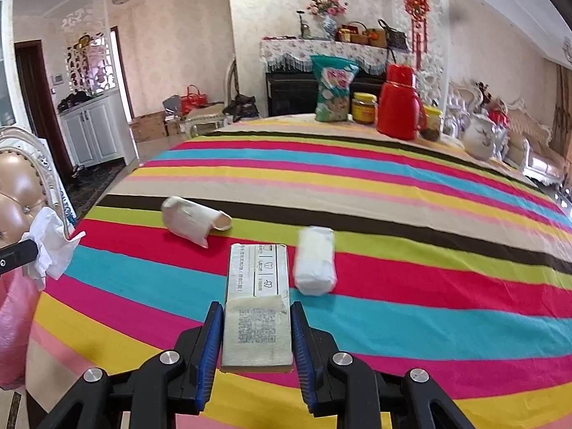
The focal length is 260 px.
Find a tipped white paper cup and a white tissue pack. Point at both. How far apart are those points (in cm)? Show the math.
Tipped white paper cup: pixel (193, 221), depth ~ 31.8 cm
White tissue pack: pixel (315, 260), depth ~ 26.2 cm
Offset across the image ~ 14.8 cm
Depth offset = 31.8 - 26.2 = 5.6 cm
Distance = sqrt(offset across the image**2 + depth offset**2) = sqrt(14.8**2 + 5.6**2) = 15.8 cm
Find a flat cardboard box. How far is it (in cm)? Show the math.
Pixel: (258, 306)
Edge pixels: (224, 307), (289, 307)
Span in the image = 289 - 224 = 65 px
Physical span ~ 3.0 cm
Distance = focal length * physical span / span in the image = 260 * 3.0 / 65 = 12.0 cm
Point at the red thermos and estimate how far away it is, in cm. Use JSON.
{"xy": [400, 102], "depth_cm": 57.7}
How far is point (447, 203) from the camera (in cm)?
37.1
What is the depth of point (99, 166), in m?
2.881
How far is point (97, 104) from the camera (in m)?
2.250
